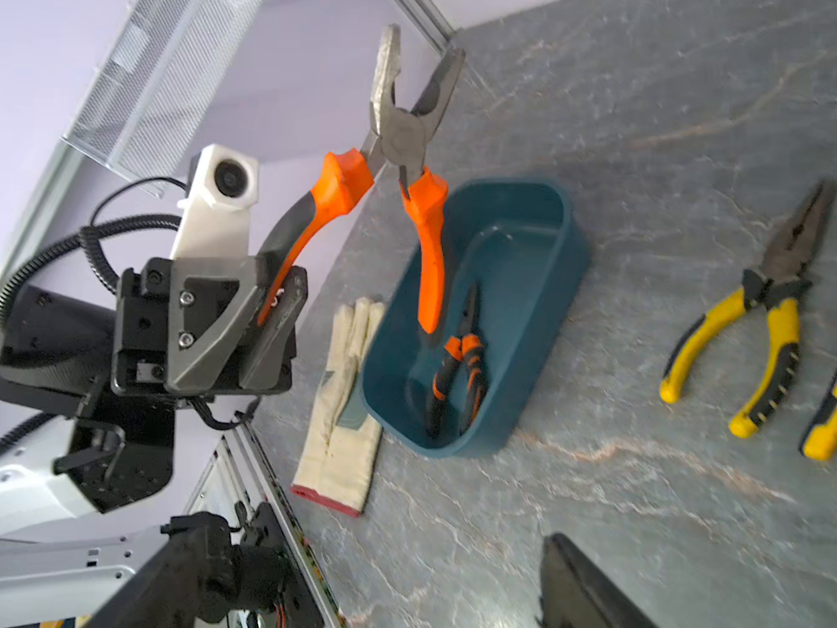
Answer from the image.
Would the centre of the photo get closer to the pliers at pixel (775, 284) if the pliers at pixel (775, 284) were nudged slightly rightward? No.
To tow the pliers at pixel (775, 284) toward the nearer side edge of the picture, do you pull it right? Yes.
